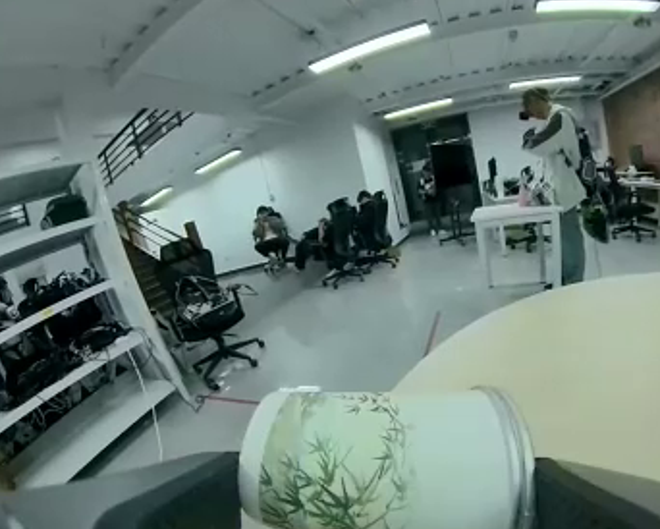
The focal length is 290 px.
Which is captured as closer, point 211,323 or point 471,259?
point 211,323

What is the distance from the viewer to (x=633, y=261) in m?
2.099

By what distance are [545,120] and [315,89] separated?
3.672m

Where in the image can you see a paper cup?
(386, 479)

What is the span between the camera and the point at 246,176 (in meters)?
5.964

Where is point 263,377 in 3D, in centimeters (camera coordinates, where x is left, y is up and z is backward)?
(52.0, -82.4, -208.9)

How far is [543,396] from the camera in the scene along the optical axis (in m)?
0.253

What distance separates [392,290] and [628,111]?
566.2 cm

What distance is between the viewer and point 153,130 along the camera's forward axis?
5.227 meters

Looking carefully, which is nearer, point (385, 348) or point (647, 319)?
point (647, 319)

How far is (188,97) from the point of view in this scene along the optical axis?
321.5 cm

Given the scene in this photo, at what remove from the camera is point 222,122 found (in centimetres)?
500.6

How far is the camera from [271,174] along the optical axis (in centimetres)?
573.8

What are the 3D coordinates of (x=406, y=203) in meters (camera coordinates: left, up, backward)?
(-1.717, 1.440, -6.635)

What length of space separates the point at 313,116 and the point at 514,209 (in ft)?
13.922

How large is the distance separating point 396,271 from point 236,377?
2678 millimetres

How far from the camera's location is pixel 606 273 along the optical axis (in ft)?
6.741

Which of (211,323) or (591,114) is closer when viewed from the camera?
(211,323)
